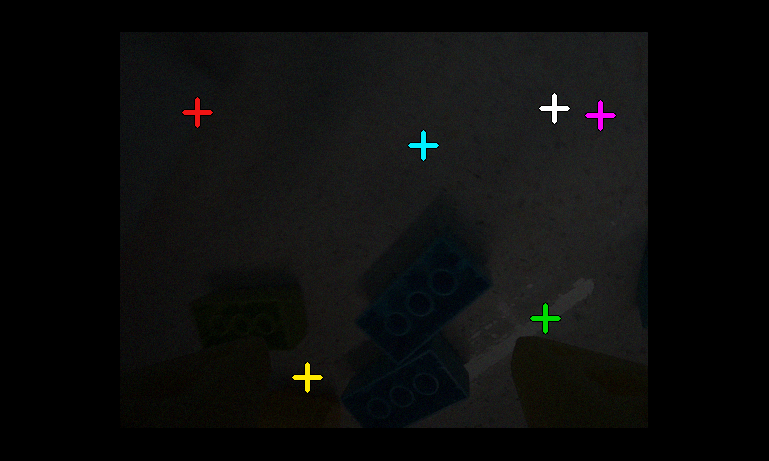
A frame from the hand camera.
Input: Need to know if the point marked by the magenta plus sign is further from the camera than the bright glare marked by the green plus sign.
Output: no
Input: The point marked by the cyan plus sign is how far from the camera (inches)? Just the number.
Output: 6.2
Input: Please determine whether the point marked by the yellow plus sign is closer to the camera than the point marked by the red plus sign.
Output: no
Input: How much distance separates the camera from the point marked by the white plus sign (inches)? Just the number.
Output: 5.5
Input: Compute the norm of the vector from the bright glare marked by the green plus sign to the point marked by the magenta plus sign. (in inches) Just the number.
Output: 3.8
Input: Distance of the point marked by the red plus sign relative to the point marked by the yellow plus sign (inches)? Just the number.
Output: 6.5
